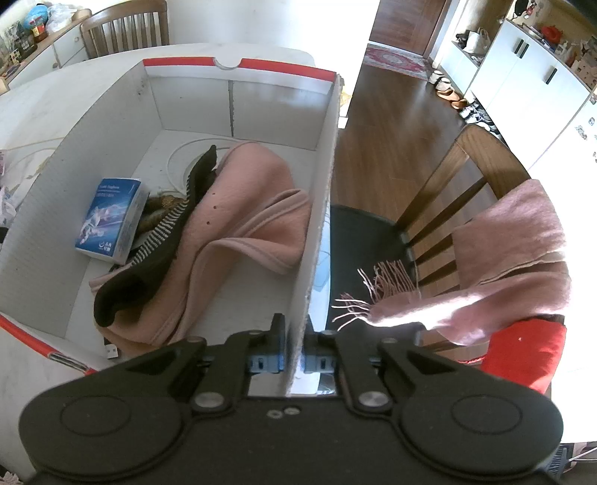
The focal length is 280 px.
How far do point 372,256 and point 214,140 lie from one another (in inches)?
17.52

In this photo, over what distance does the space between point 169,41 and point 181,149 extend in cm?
102.6

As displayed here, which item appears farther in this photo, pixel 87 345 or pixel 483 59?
pixel 483 59

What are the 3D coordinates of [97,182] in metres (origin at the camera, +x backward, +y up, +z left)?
(-0.210, 0.070, 0.186)

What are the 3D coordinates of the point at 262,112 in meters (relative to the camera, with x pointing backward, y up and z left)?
(-0.262, 0.150, 0.033)

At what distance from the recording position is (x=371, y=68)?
1.848 m

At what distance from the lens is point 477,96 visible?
1.626m

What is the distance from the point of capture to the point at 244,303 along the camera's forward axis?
0.726 feet

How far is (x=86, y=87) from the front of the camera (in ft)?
1.149

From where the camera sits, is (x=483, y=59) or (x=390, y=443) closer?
(x=390, y=443)

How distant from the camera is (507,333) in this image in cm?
27.8

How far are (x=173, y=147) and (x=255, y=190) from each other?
153mm

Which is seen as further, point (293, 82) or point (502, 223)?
point (502, 223)

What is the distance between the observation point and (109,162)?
21.8 cm

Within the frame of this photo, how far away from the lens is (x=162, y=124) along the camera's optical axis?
287 mm

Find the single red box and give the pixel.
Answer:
(320, 208)

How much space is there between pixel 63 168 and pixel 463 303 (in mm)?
527

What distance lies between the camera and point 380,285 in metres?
0.589
